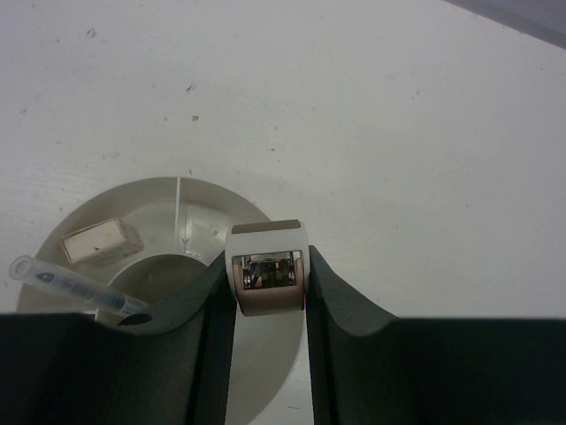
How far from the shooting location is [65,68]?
0.905ft

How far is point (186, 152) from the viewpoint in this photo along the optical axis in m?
0.288

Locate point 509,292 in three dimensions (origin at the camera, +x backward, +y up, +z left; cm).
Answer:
(-33.8, -7.7, -21.9)

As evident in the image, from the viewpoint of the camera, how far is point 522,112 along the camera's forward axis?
14.69 inches

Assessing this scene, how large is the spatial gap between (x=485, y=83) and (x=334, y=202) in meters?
0.221

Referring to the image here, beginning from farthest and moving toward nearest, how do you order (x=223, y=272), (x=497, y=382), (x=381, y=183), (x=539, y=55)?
(x=539, y=55) → (x=381, y=183) → (x=223, y=272) → (x=497, y=382)

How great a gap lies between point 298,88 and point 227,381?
0.869 feet

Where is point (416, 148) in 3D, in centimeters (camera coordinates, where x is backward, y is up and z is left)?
(-33.7, 6.6, -12.6)

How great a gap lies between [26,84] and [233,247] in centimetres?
26.1

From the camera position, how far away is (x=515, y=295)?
339 mm

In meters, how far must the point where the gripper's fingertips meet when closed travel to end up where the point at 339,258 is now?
0.165

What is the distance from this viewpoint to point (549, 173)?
1.213 feet

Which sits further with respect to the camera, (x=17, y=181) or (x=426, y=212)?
(x=426, y=212)

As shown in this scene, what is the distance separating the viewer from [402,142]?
1.098 ft

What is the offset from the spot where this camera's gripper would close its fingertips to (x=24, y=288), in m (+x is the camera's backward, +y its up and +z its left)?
(-0.022, -0.012, 0.124)

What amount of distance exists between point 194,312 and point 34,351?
0.050 meters

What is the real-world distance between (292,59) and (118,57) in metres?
0.151

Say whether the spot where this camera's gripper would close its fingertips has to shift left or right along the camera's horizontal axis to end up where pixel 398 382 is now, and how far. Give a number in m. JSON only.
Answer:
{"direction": "right", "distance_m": 0.022}

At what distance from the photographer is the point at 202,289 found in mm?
100

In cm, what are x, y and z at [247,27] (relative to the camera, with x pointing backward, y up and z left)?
(-31.6, 17.3, 3.8)

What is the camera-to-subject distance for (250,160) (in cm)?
29.9

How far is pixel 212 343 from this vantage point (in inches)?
3.86

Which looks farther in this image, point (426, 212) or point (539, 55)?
point (539, 55)

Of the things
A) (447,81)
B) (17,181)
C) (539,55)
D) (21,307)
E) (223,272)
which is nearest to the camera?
(223,272)

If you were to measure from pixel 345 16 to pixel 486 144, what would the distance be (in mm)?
196

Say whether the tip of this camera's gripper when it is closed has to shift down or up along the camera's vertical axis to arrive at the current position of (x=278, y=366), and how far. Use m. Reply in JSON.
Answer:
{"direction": "down", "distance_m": 0.064}

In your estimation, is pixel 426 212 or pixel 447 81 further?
pixel 447 81
